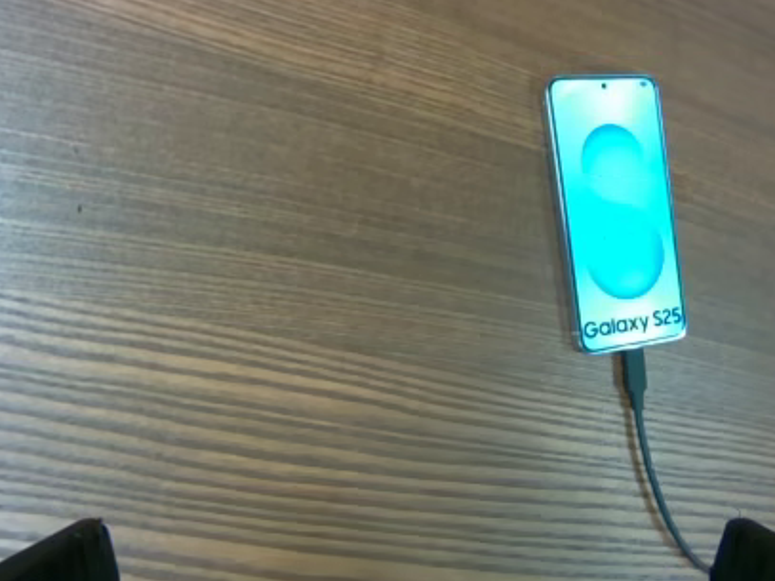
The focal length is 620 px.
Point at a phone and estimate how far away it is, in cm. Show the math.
Position in the image: (602, 107)
Opposite edges: (598, 77), (633, 347)
Size in pixels = sqrt((633 - 598)^2 + (347 - 77)^2) = 272 px
Real size: about 14.5 cm
Depth = focal length * real size / size in pixels = 620 * 14.5 / 272 = 33.1 cm
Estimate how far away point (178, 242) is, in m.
0.265
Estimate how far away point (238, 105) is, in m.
0.274
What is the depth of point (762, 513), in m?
0.375
